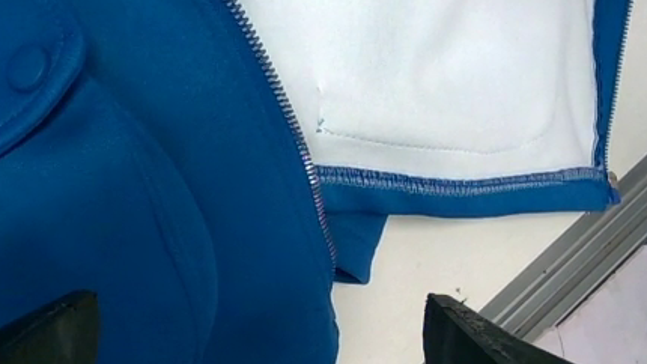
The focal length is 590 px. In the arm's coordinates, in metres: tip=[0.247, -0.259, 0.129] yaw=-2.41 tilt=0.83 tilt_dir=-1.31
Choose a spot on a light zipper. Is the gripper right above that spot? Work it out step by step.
Light zipper: pixel (292, 122)
Going straight down, the gripper lands at: (169, 250)
Gap right in the picture ≈ 0.043 m
Gap up in the picture ≈ 0.047 m
Picture right, in the arm's axes = (cos(yaw), sin(yaw)) = (cos(-2.41), sin(-2.41)) = (-0.744, -0.668)
Picture up, in the arm's axes = (-sin(yaw), cos(yaw)) = (0.668, -0.744)
Move = gap right * picture right + gap up * picture up = 0.043 * (-0.744, -0.668) + 0.047 * (0.668, -0.744) = (-0.001, -0.064) m
New position = tip + move = (0.247, -0.259) + (-0.001, -0.064) = (0.246, -0.323) m
Distance to move = sqrt((-0.001)^2 + (-0.064)^2) = 0.064 m
Lined up (within 0.02 m)? 0.064 >= 0.02, so no
